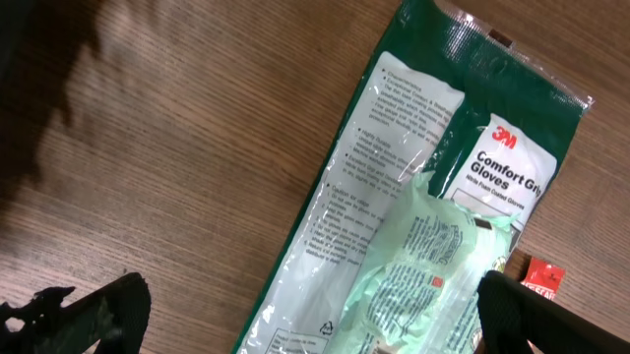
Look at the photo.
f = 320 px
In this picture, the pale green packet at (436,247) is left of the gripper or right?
The lateral correction needed for the pale green packet at (436,247) is to the right.
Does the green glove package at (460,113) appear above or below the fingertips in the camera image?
The green glove package at (460,113) appears above the fingertips in the camera image.
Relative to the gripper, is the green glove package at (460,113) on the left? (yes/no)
no
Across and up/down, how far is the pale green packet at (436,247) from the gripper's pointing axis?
The sideways and vertical offset from the gripper's axis to the pale green packet at (436,247) is 5.7 cm right and 2.4 cm down.
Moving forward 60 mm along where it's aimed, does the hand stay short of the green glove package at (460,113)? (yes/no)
yes
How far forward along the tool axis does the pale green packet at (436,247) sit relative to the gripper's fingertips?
Along the tool axis, the pale green packet at (436,247) sits beyond the tool tip by 5.0 cm.
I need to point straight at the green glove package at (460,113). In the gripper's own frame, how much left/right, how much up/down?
To line the gripper up with the green glove package at (460,113) in its own frame, it should move 8.2 cm right and 2.6 cm up.
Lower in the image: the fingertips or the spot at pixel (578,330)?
The spot at pixel (578,330) is lower in the image.
